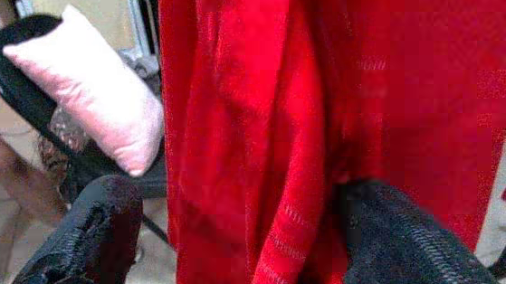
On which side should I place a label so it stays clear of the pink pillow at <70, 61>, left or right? right
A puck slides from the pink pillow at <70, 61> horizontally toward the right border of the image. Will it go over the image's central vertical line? yes
